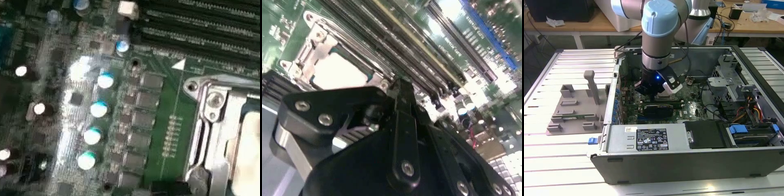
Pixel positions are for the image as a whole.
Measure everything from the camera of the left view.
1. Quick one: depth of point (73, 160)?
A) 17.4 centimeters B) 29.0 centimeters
A
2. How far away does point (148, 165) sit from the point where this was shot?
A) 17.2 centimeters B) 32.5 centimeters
A
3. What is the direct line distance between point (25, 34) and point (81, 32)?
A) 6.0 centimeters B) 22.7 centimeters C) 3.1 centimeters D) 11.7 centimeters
C
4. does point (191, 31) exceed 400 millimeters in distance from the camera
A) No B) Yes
A
